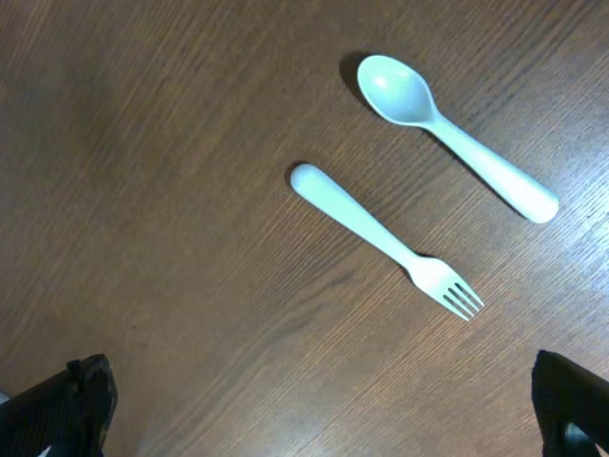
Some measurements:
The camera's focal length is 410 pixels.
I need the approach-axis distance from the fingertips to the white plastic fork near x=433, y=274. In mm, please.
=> Along the gripper's pointing direction, the white plastic fork near x=433, y=274 lies ahead of the fingertips by 180 millimetres.
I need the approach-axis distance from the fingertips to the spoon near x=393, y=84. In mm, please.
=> Along the gripper's pointing direction, the spoon near x=393, y=84 lies ahead of the fingertips by 201 millimetres.
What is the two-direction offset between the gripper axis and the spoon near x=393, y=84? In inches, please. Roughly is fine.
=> To line the gripper up with the spoon near x=393, y=84 in its own frame, it should move 2 inches right and 2 inches up.
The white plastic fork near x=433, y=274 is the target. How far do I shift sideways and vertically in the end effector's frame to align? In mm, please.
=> The sideways and vertical offset from the gripper's axis to the white plastic fork near x=433, y=274 is 85 millimetres right and 81 millimetres down.
